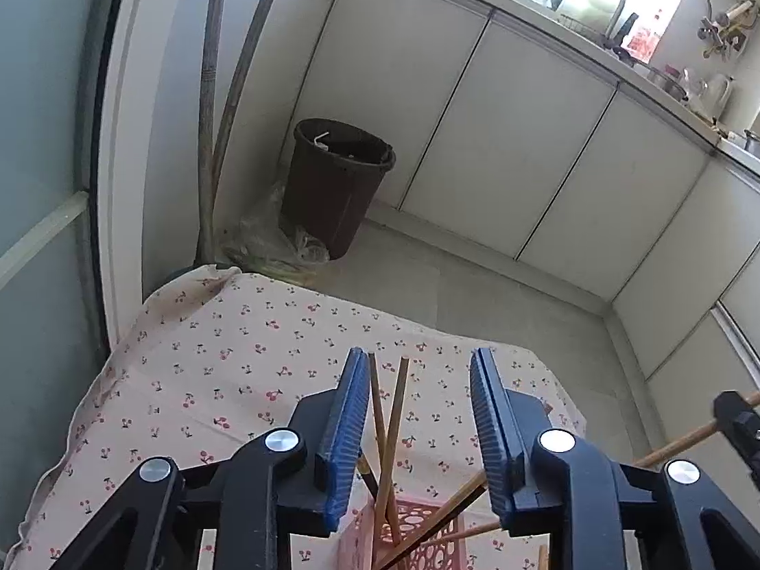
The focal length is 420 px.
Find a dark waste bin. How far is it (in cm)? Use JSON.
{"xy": [333, 186], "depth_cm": 93.5}
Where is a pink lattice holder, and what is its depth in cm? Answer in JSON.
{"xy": [435, 566], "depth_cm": 26.8}
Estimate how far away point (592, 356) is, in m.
1.232
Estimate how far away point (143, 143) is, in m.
0.303
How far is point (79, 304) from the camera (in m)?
0.296
